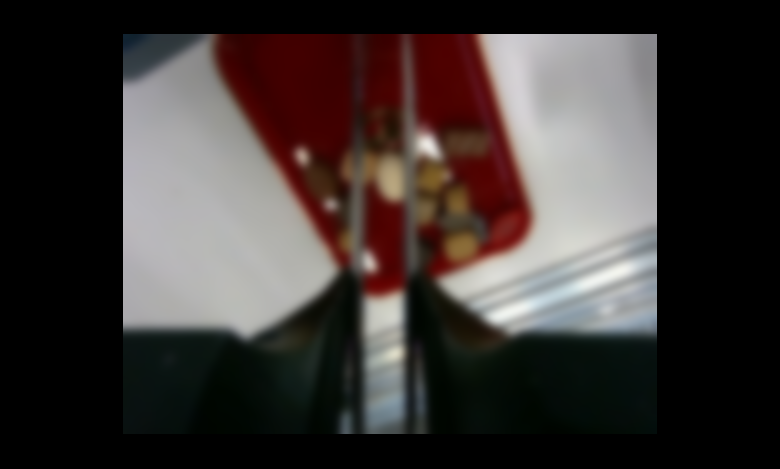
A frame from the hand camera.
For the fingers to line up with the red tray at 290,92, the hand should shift 6.9 cm left.
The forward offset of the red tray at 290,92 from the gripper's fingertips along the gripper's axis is 15.3 cm.
